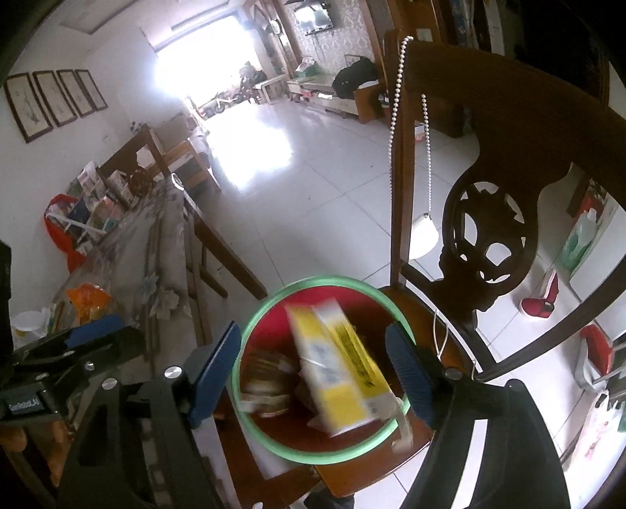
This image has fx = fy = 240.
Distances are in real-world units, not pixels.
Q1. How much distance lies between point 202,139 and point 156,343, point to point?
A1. About 294.5 centimetres.

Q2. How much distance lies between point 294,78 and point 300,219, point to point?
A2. About 311.7 centimetres.

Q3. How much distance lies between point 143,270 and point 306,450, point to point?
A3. About 41.9 centimetres.

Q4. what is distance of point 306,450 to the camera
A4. About 21.3 centimetres.

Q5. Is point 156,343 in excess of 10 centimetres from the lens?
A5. Yes.

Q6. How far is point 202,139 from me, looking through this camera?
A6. About 243.5 centimetres.

